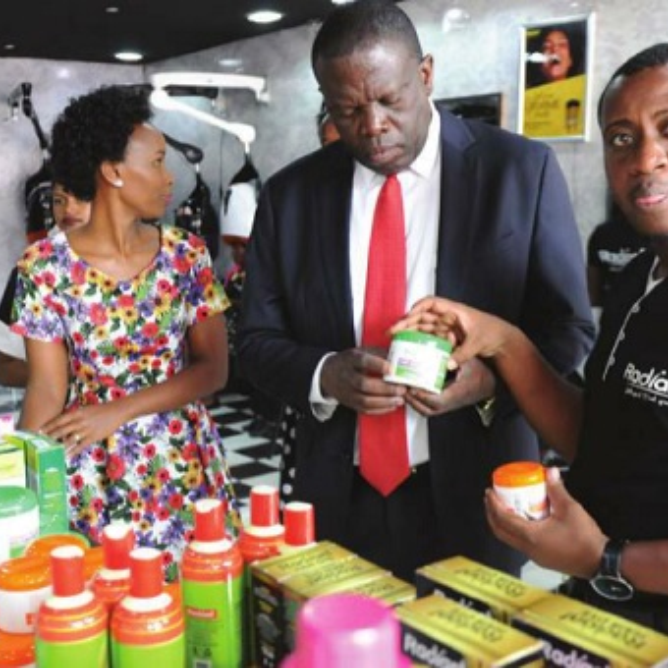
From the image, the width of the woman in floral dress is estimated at 0.4m.
